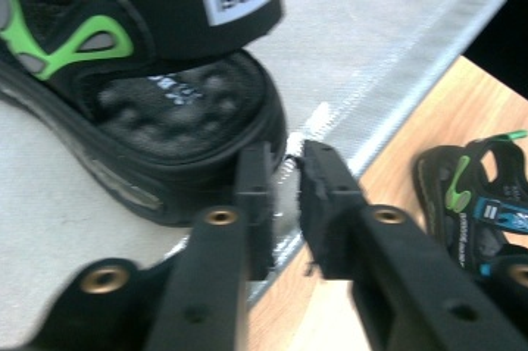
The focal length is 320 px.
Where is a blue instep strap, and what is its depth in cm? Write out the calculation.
Position in the image: (514, 218)
Edges: (517, 233), (520, 208)
Size in the image = sqrt((520 - 517)^2 + (233 - 208)^2) = 25 px
True size ≈ 2.1 cm
Depth = focal length * true size / size in the image = 320 * 2.1 / 25 = 26.9 cm
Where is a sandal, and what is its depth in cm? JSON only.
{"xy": [130, 71], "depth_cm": 8.7}
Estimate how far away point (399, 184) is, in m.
0.35
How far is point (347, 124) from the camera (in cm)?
14.0
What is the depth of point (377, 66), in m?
0.16
